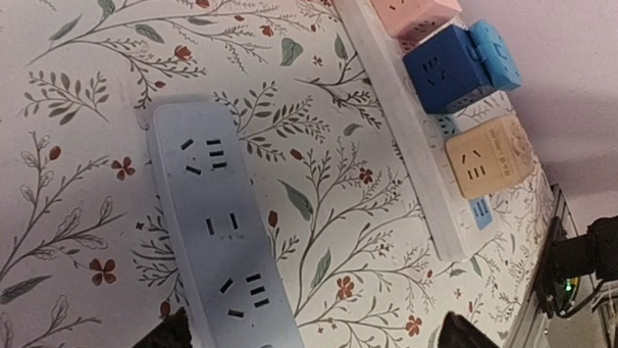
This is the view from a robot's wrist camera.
Prompt: Fill the blank with right or left so the sentence is incorrect for the camera view: 'The gripper is not to the ___ of the pink cube-shaped plug.'
Response: Left

Prompt: For a loop over y counting up from 0 in top-left-origin pixel coordinates, which is reached first, the socket strip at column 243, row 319 or the pink cube-shaped plug?
Response: The pink cube-shaped plug

Prompt: Suppose the pink cube-shaped plug and the socket strip swapped spots. In the image, which side of the pink cube-shaped plug would the socket strip then be on: right or left?
Response: Right

Prompt: If both were the same real size, which would look smaller in the photo: the pink cube-shaped plug or the socket strip?
Response: The pink cube-shaped plug

Prompt: With one ping from a sonar on the camera, would it pick up the echo off the socket strip after the one off the pink cube-shaped plug?
Response: No

Prompt: Sweeping upward from the bottom border of the picture, would the socket strip be reached after the pink cube-shaped plug?
Response: No

